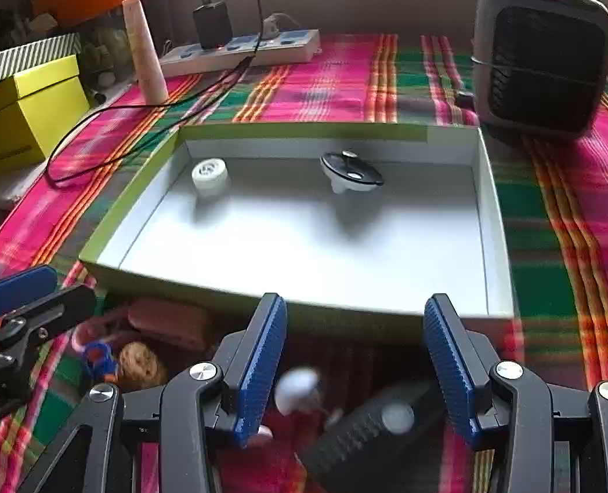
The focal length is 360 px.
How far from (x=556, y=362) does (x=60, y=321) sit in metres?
0.234

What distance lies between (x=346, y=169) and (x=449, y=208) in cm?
7.1

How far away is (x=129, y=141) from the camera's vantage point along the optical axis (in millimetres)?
353

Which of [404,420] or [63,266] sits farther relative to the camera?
[63,266]

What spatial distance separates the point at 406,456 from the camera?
132 millimetres

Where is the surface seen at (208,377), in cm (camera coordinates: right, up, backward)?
(-2.3, -3.1, -8.0)

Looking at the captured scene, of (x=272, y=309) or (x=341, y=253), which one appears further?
(x=341, y=253)

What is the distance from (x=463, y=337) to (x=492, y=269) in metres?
0.091

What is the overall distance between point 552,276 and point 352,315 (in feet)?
0.406

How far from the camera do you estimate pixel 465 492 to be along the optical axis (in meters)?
0.115

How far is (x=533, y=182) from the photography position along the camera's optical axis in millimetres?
218

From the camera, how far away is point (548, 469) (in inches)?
1.73

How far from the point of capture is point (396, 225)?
21.4 cm

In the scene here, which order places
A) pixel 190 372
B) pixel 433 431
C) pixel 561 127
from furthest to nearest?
pixel 561 127 → pixel 433 431 → pixel 190 372

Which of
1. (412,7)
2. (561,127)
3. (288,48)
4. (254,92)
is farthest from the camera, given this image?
(412,7)

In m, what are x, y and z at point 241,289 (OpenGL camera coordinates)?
(-0.037, -0.025, -0.204)

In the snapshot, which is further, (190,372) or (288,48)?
(288,48)

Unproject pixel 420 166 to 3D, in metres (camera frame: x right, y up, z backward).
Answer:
(0.083, 0.057, -0.242)

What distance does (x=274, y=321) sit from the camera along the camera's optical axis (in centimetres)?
10.6

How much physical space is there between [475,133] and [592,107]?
11.6 centimetres

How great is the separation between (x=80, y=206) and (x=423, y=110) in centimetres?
33.6

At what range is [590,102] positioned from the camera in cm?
19.6

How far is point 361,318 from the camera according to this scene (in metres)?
0.146
